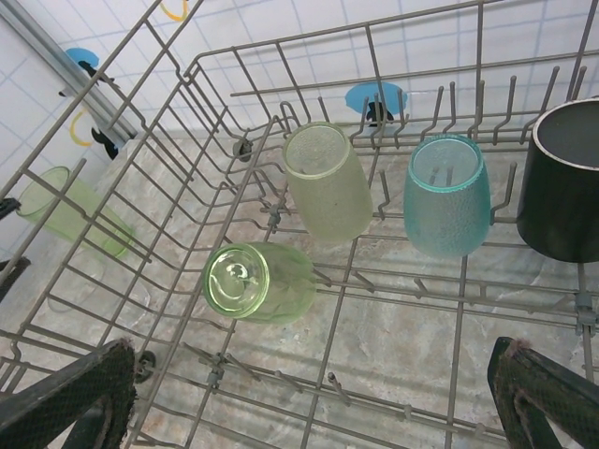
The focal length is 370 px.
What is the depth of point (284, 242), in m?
0.468
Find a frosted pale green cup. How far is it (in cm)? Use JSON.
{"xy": [256, 282], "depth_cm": 30.2}
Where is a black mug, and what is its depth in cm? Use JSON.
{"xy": [558, 210], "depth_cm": 26.6}
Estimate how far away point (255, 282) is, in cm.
30.2
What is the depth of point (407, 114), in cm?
51.2
